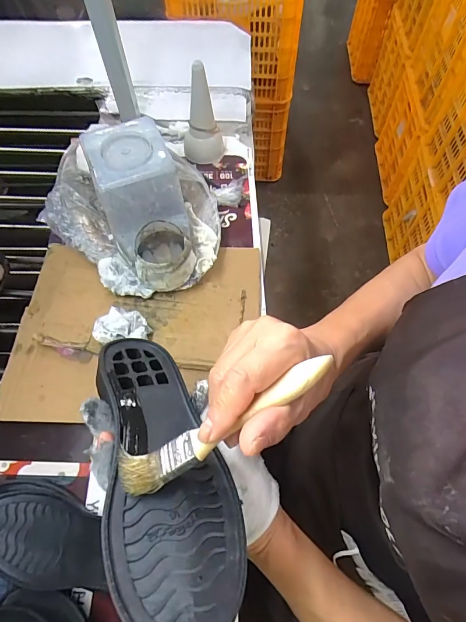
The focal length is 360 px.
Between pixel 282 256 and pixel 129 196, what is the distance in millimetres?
1095

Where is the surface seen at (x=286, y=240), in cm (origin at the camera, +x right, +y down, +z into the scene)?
(22.8, -29.7, 152.4)

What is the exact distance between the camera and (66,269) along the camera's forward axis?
527 millimetres

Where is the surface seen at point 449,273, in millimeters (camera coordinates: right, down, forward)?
(169, -29, 279)

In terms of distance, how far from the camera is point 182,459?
8.33 inches

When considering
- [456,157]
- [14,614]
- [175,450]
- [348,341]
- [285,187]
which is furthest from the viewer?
[285,187]

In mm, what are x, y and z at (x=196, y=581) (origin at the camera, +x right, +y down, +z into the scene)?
(-19, 137, 183)

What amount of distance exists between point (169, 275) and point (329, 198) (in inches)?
53.48

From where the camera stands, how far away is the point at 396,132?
1.485 meters

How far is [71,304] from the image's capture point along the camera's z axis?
49.0 cm

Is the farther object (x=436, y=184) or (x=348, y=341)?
(x=436, y=184)

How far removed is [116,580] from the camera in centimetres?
17.9

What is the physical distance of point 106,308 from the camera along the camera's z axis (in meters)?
0.482

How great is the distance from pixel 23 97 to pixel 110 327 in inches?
25.87

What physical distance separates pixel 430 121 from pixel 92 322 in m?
1.254

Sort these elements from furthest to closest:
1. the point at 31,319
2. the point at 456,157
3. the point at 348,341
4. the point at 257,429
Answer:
the point at 456,157 → the point at 31,319 → the point at 348,341 → the point at 257,429

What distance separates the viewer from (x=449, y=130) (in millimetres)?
1046

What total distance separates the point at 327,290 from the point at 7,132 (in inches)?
43.80

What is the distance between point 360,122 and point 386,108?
186 millimetres

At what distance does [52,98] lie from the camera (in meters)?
0.773

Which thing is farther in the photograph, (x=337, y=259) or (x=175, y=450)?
(x=337, y=259)

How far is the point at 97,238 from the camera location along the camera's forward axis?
1.768 ft

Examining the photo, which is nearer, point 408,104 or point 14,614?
point 14,614
